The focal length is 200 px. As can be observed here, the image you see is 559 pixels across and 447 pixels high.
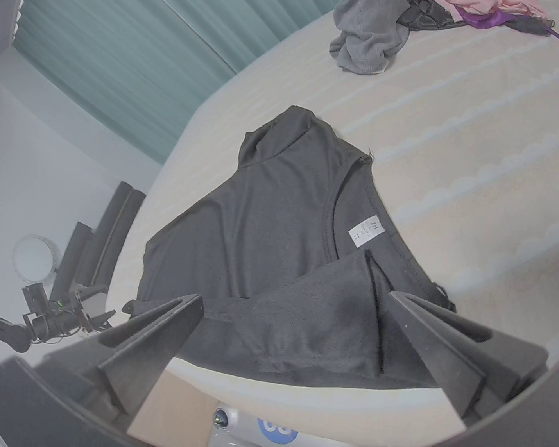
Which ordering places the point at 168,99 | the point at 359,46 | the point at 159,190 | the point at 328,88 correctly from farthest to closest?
1. the point at 168,99
2. the point at 159,190
3. the point at 328,88
4. the point at 359,46

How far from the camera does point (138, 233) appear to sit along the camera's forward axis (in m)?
0.727

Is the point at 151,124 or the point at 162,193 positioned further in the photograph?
the point at 151,124

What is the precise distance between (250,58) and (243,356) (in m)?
1.721

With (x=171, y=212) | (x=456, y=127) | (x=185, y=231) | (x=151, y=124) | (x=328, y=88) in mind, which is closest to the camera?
(x=456, y=127)

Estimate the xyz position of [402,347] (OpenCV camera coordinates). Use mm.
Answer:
(88, 94, 123)

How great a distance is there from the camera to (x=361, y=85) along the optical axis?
28.0cm

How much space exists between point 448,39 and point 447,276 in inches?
15.68

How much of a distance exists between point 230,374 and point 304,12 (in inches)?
67.67

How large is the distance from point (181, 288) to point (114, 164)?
240.7 centimetres

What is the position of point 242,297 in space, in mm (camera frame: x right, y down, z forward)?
(-46, 92, 245)

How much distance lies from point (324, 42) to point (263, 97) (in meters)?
0.286

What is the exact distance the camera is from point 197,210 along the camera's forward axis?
43.1 centimetres

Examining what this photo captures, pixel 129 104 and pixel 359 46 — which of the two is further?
pixel 129 104

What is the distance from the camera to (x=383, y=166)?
0.203 metres

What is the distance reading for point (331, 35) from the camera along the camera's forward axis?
47.9 cm

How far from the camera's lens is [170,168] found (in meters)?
0.871

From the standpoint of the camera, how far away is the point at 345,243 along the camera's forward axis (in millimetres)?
195

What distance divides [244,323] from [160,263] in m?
0.344

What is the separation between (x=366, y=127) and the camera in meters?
0.238

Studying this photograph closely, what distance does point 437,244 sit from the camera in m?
0.142

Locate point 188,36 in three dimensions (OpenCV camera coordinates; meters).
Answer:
(-0.720, -1.374, 1.062)

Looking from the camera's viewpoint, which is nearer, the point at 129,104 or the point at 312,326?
the point at 312,326
